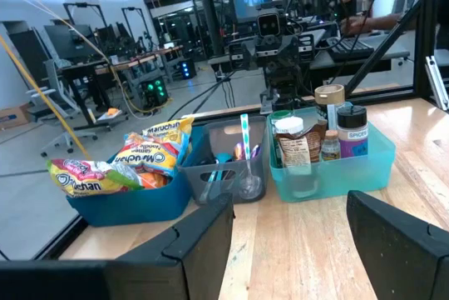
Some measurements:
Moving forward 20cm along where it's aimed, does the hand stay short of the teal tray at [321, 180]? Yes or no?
Yes
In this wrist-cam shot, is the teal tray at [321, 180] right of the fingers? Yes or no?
Yes
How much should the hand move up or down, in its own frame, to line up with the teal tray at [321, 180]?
Down by 11.6cm
